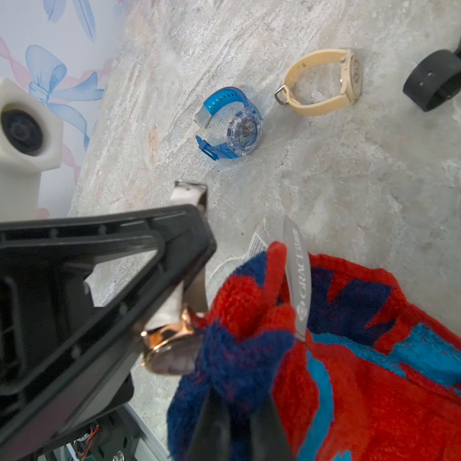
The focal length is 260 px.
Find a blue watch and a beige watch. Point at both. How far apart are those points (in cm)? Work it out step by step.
Blue watch: at (244, 128), depth ≈ 25.2 cm
Beige watch: at (326, 56), depth ≈ 22.9 cm
Difference in the image plane ≈ 8.9 cm
Depth difference = 25.2 - 22.9 = 2.3 cm
Straight-line distance = √(difference in the image plane² + depth difference²) = √(8.9² + 2.3²) = 9.2 cm
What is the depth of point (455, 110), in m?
0.18
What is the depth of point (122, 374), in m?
0.09
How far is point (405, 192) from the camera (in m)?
0.19
